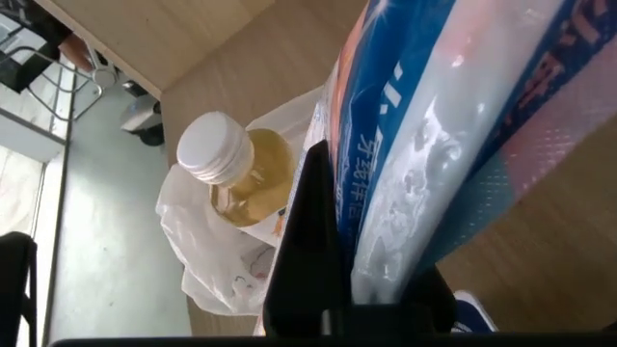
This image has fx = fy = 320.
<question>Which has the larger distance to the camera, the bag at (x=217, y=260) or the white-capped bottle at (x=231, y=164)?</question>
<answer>the bag</answer>
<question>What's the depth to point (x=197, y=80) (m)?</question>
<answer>0.589 m</answer>
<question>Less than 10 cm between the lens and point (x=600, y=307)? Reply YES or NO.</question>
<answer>NO</answer>
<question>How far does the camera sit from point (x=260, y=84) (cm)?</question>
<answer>49.9 cm</answer>
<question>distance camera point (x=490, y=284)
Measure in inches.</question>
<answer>10.1 in</answer>
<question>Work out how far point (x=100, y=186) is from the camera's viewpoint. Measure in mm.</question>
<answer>1912 mm</answer>
